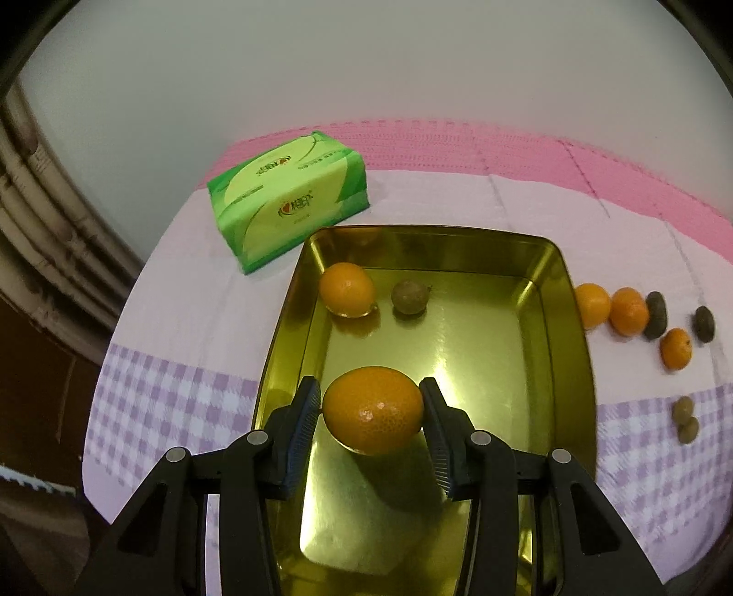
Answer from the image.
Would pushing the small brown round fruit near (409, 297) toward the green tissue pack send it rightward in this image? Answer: No.
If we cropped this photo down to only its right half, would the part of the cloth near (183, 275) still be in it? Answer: No.
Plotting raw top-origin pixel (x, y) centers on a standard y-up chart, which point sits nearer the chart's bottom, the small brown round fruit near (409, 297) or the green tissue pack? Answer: The green tissue pack.
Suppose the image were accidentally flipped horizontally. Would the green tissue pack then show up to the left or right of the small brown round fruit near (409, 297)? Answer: Right.
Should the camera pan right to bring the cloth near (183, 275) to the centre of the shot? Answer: No.
